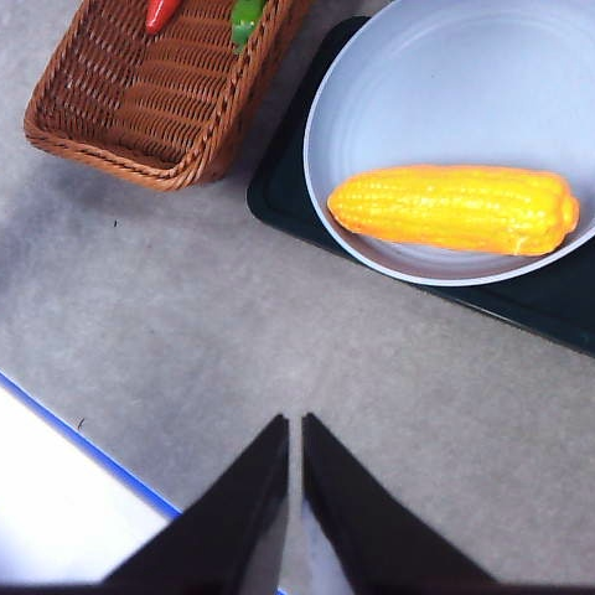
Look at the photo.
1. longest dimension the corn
About 13.4 cm.
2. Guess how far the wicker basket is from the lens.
About 45.0 cm.
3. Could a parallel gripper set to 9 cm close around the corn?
Yes.
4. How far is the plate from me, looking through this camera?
About 34.4 cm.
